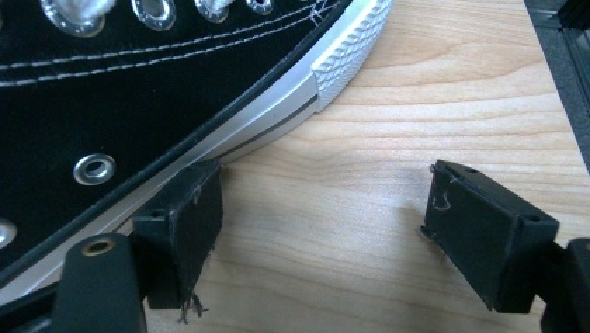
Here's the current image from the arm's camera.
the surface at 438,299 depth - 9.4 cm
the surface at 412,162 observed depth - 11.6 cm
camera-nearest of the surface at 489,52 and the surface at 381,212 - the surface at 381,212
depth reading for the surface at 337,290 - 9.5 cm
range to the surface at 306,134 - 12.3 cm
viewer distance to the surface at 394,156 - 11.8 cm
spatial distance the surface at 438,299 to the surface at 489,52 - 11.8 cm
